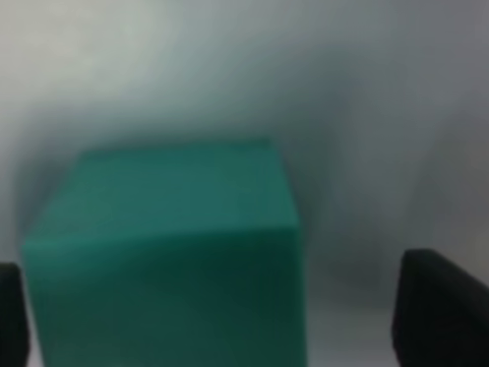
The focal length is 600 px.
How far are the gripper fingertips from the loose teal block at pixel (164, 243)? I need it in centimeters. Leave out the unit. 3.0
